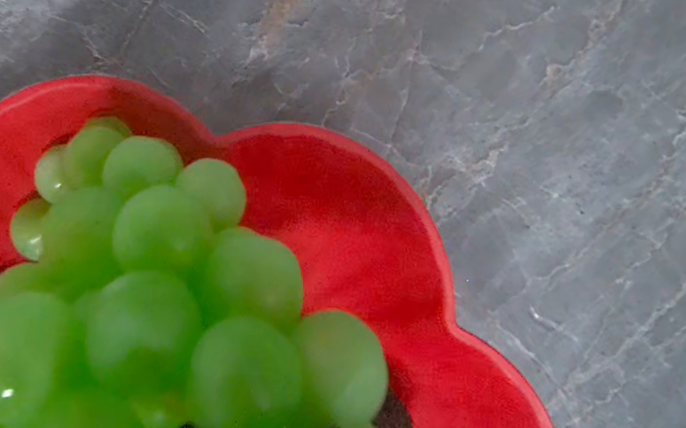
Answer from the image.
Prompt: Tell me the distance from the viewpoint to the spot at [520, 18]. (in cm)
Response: 23.4 cm

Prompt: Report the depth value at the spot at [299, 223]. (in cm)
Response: 20.5 cm

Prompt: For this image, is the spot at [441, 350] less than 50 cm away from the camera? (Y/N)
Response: Y

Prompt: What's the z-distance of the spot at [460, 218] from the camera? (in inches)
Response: 9.4 in

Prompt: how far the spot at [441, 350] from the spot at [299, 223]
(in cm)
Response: 5.7 cm

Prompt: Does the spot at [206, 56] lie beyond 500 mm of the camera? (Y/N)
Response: N

